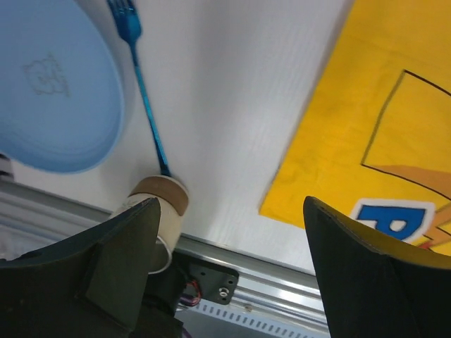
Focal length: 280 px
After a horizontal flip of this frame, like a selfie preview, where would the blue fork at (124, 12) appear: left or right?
Right.
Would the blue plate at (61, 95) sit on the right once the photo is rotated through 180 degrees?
Yes.
